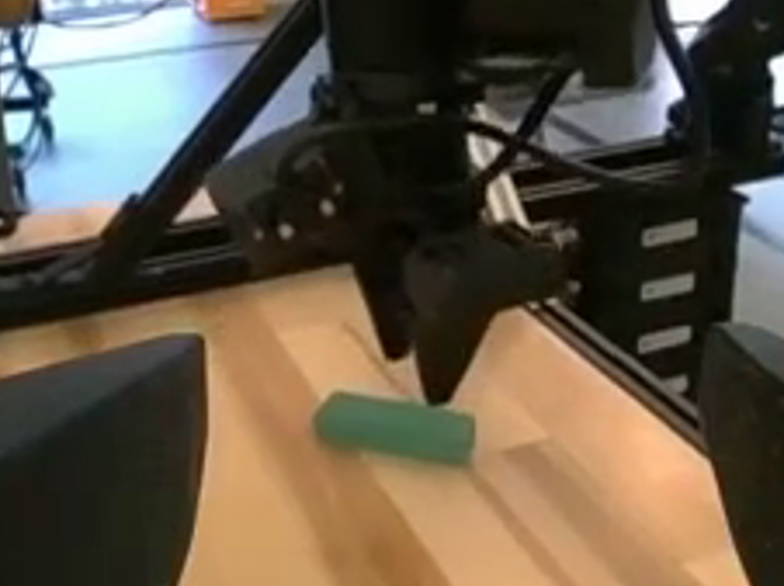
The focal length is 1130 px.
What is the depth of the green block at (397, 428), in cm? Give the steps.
Actual size ≈ 7.6 cm
Endpoints: (317, 415), (471, 440)
Apparent size = √((471 - 317)² + (440 - 415)²) = 156 px
Depth = focal length · actual size / apparent size = 1130 · 7.6 / 156 = 55.1 cm
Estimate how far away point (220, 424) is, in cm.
55.9
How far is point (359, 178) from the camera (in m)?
0.455
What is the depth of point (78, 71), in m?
4.339
